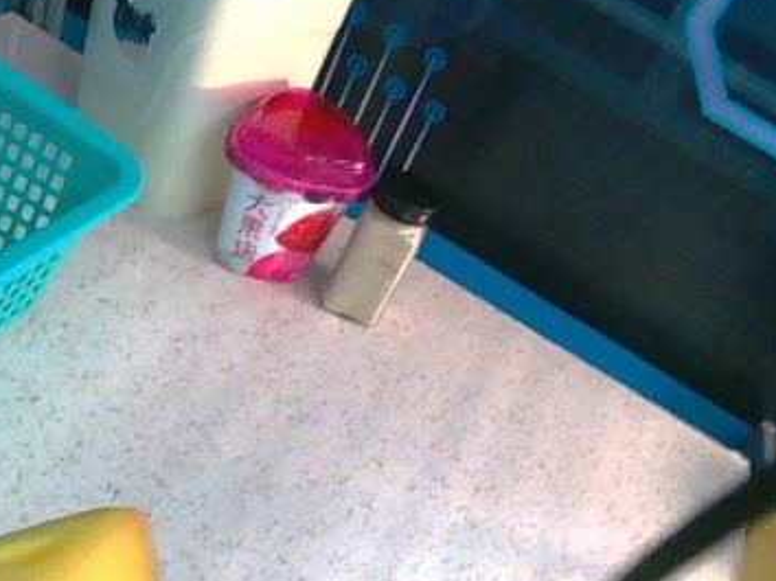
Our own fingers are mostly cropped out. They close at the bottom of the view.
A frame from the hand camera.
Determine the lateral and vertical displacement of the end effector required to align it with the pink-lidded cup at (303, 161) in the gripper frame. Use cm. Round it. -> 9 to the left, 12 down
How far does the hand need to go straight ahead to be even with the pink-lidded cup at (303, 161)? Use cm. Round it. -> 42
